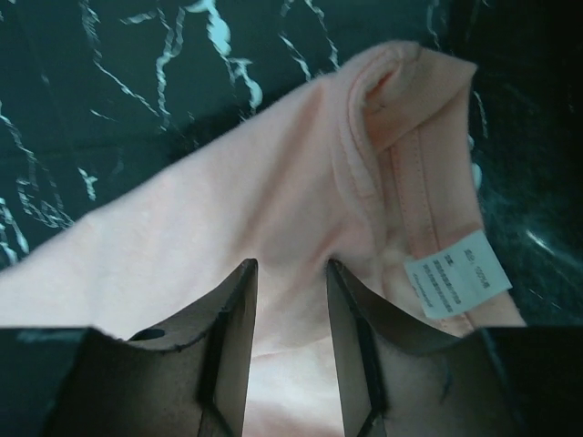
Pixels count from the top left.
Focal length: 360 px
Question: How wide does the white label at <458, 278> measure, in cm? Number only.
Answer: 3.2

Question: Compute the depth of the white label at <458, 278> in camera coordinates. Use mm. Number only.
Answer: 137

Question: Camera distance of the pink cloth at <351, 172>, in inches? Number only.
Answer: 5.1

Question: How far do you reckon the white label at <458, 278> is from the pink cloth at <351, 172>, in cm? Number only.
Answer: 5.9

